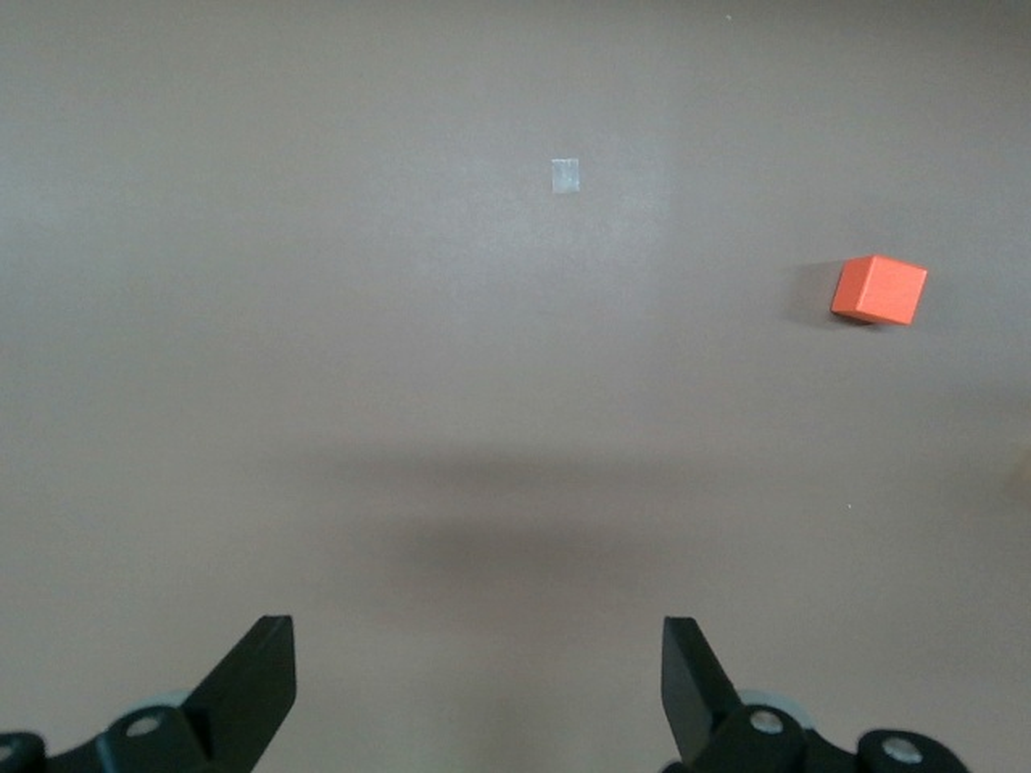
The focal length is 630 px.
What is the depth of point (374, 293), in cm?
57.4
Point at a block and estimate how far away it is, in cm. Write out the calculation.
Position in the image: (878, 289)
Edges: (870, 321), (888, 256)
Apparent size = sqrt((888 - 870)^2 + (321 - 256)^2) = 67 px
True size: about 5.6 cm
Distance = focal length * true size / apparent size = 630 * 5.6 / 67 = 52.7 cm
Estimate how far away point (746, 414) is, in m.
0.586
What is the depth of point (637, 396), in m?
0.585
